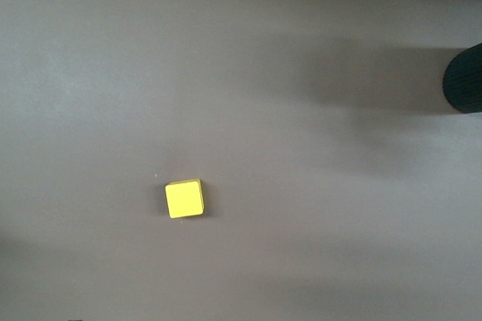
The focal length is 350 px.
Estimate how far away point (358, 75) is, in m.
0.521
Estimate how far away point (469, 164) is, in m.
0.541
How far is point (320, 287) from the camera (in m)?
0.579
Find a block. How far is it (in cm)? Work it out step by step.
Pixel: (184, 198)
Edge pixels: (166, 201), (204, 196)
Apparent size = √((204 − 166)² + (201 − 196)²) = 38 px
Real size ≈ 5.5 cm
Distance from the camera = focal length × real size ÷ apparent size = 350 × 5.5 ÷ 38 = 50.7 cm
